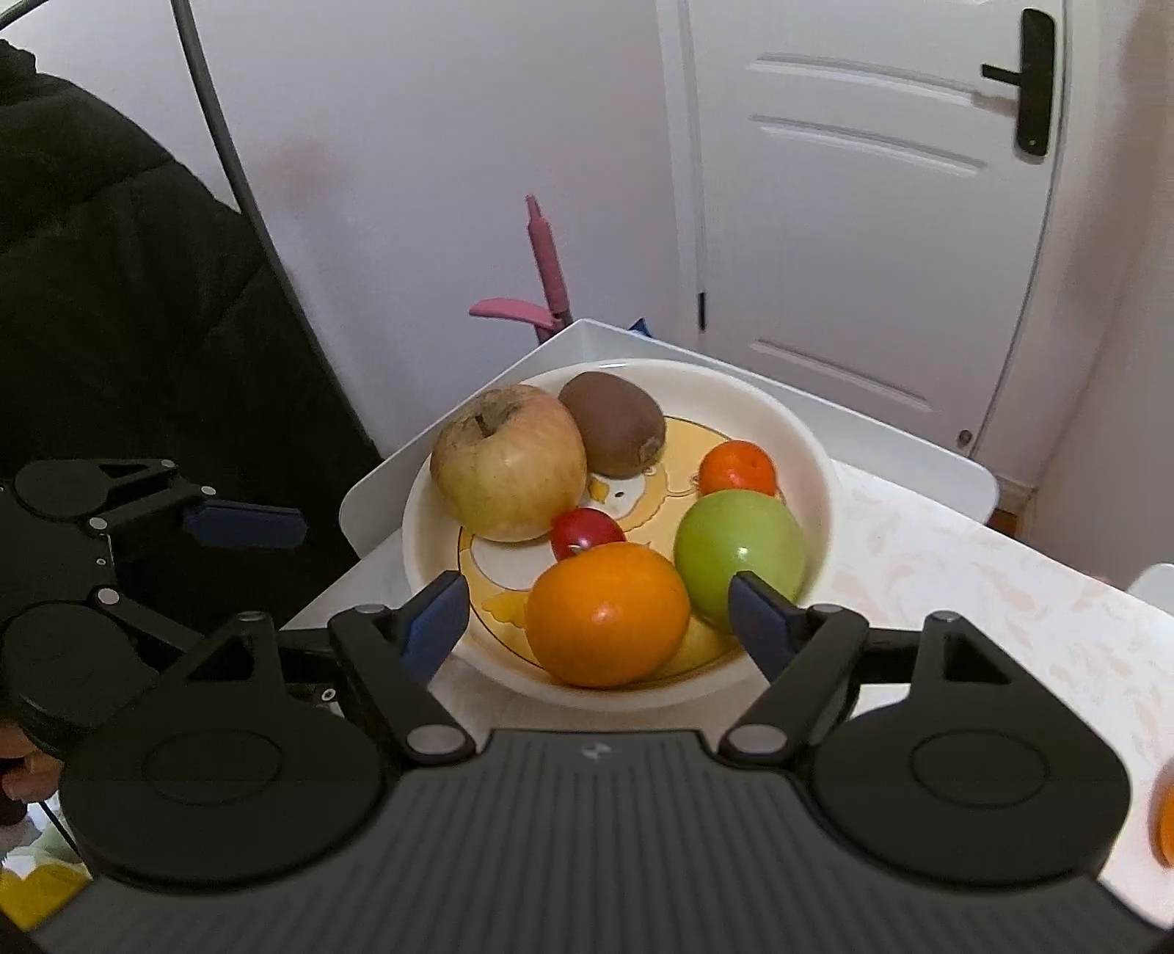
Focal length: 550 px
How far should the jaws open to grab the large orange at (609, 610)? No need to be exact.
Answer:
Roughly 0.06 m.
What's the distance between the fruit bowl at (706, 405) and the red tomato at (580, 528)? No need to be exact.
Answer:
Roughly 0.12 m.
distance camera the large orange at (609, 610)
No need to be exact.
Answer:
Roughly 0.18 m.
